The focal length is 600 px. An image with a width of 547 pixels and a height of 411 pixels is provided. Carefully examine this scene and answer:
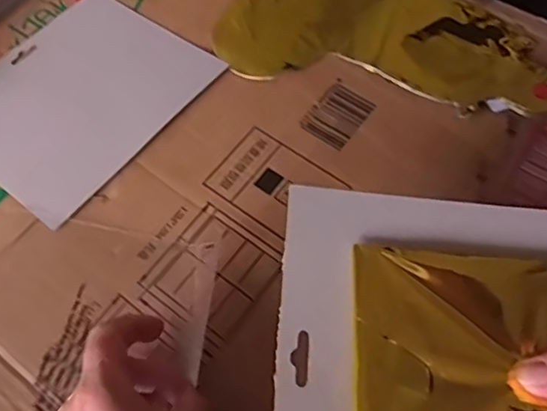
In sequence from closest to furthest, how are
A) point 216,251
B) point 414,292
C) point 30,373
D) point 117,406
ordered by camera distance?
1. point 117,406
2. point 414,292
3. point 30,373
4. point 216,251

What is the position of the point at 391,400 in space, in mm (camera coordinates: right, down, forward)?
(56, 93, 307)

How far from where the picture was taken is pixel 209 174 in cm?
45.2

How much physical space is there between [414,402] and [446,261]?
0.252ft

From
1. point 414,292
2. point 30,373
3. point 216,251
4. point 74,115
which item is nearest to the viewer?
point 414,292

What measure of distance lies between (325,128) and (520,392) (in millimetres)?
233

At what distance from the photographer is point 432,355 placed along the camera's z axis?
0.318 meters

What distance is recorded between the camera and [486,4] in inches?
21.56

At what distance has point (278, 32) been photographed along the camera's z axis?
0.509 meters

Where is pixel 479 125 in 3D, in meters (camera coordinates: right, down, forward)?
(0.162, -0.065, 0.484)

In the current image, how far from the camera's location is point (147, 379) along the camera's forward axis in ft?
1.171

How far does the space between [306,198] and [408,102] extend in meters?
0.186

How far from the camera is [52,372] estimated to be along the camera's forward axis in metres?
0.382

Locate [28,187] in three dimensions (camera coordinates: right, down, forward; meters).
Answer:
(-0.183, -0.014, 0.438)

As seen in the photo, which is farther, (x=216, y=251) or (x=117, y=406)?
(x=216, y=251)

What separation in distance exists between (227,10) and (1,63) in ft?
0.665

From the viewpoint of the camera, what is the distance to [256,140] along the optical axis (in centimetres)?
46.5

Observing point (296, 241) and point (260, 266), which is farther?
point (260, 266)

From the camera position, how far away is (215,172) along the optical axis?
453 millimetres

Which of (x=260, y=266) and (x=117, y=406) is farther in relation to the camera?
(x=260, y=266)

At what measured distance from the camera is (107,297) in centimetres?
40.5

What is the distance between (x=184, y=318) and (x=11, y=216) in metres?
0.149

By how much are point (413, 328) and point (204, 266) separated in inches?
6.04
